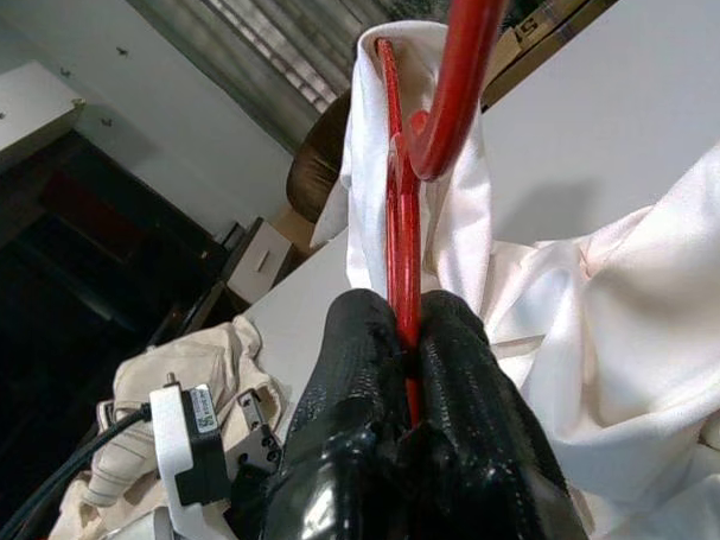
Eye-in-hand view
the spot at (380, 364) depth from viewpoint (centimeters) ... 6.9
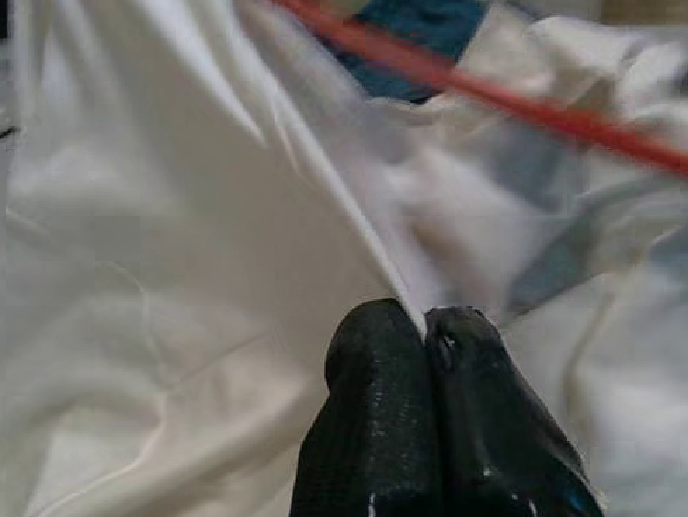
the spot at (591, 315) depth from viewpoint (centimeters) ... 19.3
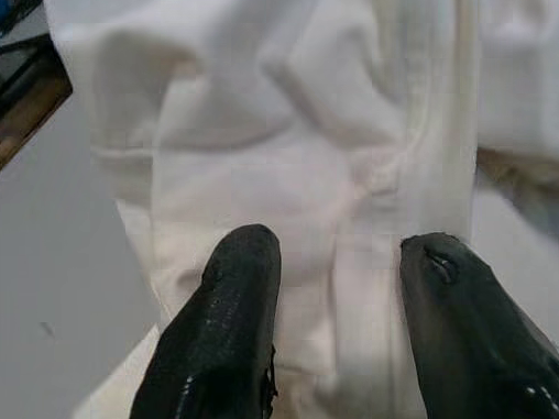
the spot at (163, 264) depth from viewpoint (centimeters) ... 12.2
